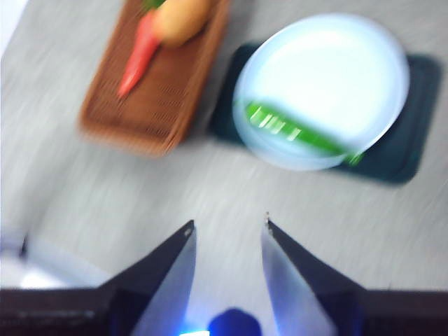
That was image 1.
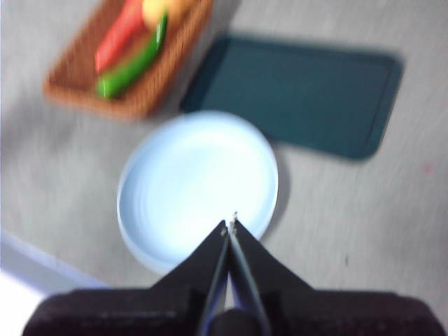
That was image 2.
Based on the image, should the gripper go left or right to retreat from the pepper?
right

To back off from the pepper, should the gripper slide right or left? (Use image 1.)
left

